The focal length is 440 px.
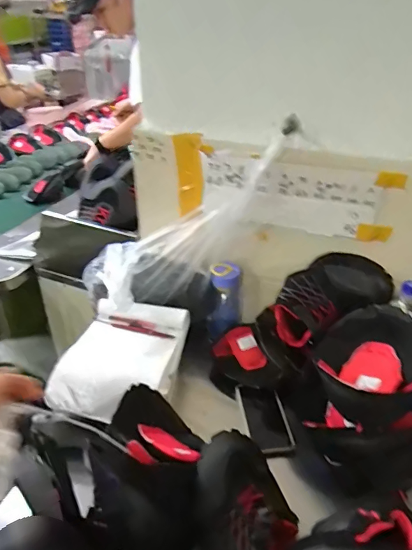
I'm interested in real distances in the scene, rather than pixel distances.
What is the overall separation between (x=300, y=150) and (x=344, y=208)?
138 mm

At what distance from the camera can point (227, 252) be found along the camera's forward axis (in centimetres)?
93.7

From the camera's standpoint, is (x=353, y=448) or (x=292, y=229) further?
(x=292, y=229)

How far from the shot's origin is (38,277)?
142.4cm

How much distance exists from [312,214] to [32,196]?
59.19 inches

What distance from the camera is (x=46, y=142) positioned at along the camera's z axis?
255.6cm

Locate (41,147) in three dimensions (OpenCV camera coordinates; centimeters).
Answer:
(-93.3, -72.4, 247.1)

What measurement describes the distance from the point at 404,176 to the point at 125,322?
606 millimetres

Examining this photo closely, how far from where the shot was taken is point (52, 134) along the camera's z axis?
254.3cm

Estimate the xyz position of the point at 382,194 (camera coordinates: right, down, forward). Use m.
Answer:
(0.320, -0.146, 0.792)

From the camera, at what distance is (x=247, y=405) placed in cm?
112.6

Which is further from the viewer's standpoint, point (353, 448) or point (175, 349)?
point (175, 349)

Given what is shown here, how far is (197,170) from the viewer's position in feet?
2.991

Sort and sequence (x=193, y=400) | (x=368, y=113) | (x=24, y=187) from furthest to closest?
(x=24, y=187), (x=193, y=400), (x=368, y=113)

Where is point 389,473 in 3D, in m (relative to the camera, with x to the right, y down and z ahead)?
(0.290, 0.312, 0.687)

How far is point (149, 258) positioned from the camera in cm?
93.4

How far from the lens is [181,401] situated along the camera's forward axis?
1.022 metres

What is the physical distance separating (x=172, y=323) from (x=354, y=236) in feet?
1.326

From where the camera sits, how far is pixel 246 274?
0.994 m

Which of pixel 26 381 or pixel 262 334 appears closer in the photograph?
pixel 26 381

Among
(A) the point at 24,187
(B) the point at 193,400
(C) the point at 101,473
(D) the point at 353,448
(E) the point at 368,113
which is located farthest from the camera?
(A) the point at 24,187

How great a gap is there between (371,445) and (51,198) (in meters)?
1.586

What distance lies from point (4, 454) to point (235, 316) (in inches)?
28.04
